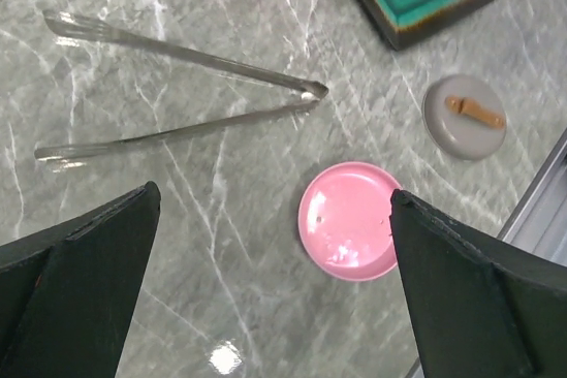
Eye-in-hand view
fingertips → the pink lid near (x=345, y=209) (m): 0.268
